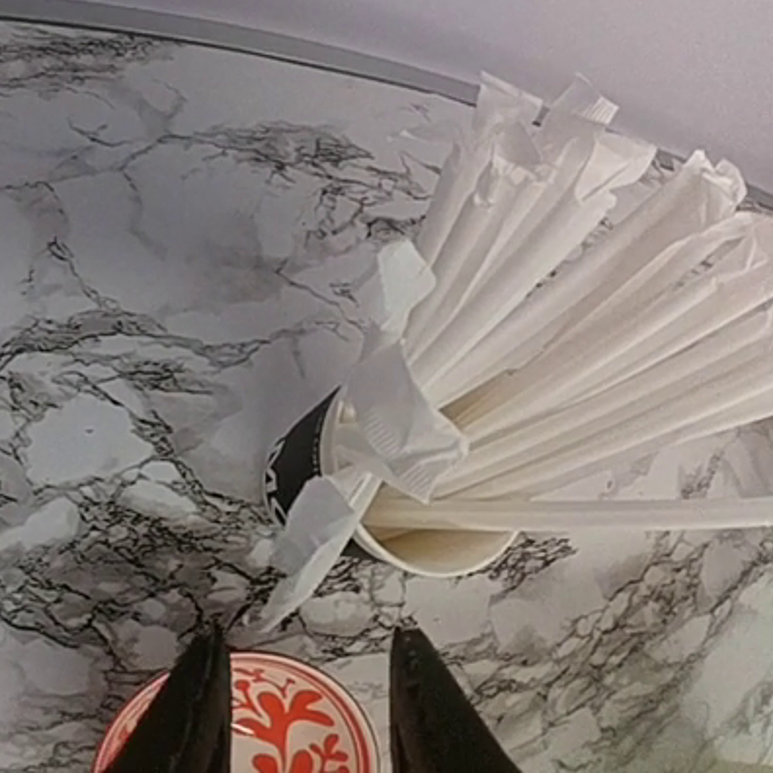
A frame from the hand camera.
### Along the approach direction, how far must the gripper still advance to reach the red-patterned bowl at (299, 723)?
1: 14.0 cm
2: 9.1 cm
2: 9.1 cm

### Test item: indicate whether the takeout coffee cup at (434, 553) is located left or right of the gripper.
1: right
2: left
1: right

### How far does the hand need to go straight ahead to be even with the takeout coffee cup at (434, 553)?
1: 21.3 cm
2: 10.2 cm
2: 10.2 cm

### How do I reposition the tool tip sideways and up or down so it's aimed at the red-patterned bowl at (299, 723)?
1: 0.4 cm left, then 17.6 cm up
2: 0.4 cm left, then 17.6 cm down
2: 0.4 cm left, then 17.6 cm down

